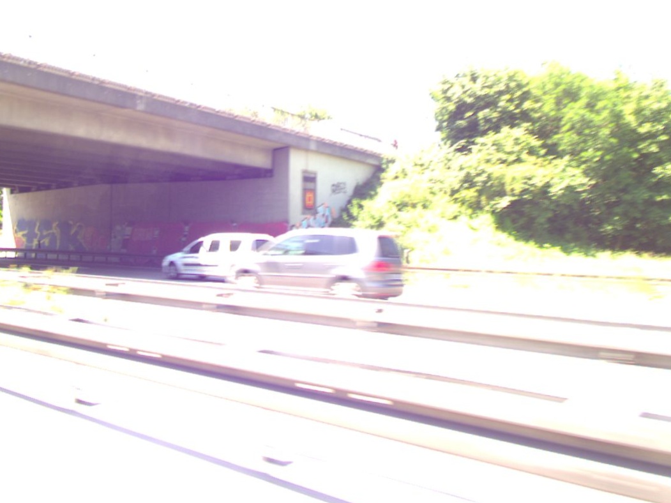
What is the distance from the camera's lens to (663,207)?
39.1 m

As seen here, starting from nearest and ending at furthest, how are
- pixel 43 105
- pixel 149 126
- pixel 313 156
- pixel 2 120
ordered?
pixel 2 120
pixel 43 105
pixel 149 126
pixel 313 156

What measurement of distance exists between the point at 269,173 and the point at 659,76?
940 inches

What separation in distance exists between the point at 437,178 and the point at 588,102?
32.2 ft

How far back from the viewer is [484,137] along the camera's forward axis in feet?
123

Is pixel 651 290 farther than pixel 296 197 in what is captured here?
No

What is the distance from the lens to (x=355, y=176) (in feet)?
123

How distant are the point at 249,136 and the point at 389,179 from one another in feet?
40.8

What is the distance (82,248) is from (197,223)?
1086 centimetres

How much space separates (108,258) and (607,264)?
1029 inches

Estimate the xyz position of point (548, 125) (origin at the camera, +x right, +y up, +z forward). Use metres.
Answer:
(11.94, 7.06, 38.45)

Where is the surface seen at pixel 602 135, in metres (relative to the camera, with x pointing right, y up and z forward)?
(14.36, 6.26, 37.29)

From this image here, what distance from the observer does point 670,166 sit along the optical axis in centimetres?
3739

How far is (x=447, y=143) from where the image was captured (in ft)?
122

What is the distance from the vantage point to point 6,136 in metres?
21.5

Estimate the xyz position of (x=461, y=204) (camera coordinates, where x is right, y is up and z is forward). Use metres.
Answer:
(6.48, 2.45, 34.98)

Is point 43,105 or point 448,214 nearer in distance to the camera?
point 43,105

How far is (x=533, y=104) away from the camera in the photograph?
39008 millimetres

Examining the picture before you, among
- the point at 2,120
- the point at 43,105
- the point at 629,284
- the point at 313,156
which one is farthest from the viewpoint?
the point at 313,156

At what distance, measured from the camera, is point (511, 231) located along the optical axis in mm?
33398

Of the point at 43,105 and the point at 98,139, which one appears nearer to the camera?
the point at 43,105

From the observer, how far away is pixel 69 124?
822 inches

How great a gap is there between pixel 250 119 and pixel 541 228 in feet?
54.4
